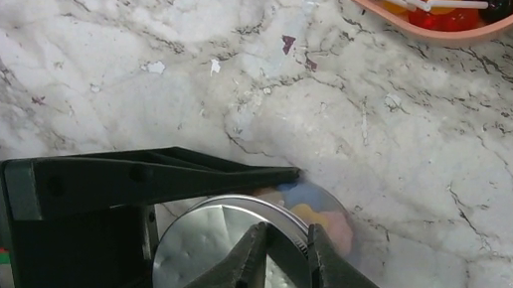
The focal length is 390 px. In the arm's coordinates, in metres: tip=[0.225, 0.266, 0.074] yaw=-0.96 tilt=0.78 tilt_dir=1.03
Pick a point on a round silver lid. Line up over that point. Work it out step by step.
Round silver lid: at (202, 236)
Going straight down, the gripper lands at: (291, 233)
Offset right in the image ~ -0.039 m
Offset up in the image ~ -0.005 m
Image right, in the arm's axes = (cos(yaw), sin(yaw)) = (cos(-0.96), sin(-0.96)) = (0.574, -0.819)
Image up, in the arm's axes = (-sin(yaw), cos(yaw)) = (0.819, 0.574)
Move = offset right * image right + offset up * image up = -0.039 * (0.574, -0.819) + (-0.005) * (0.819, 0.574) = (-0.026, 0.029) m
Goal = tip + move = (0.225, 0.266) + (-0.026, 0.029) = (0.199, 0.295) m
Length of the move = sqrt((-0.026)**2 + 0.029**2) = 0.039 m
Lined up already (within 0.02 m)? 0.039 >= 0.02, so no
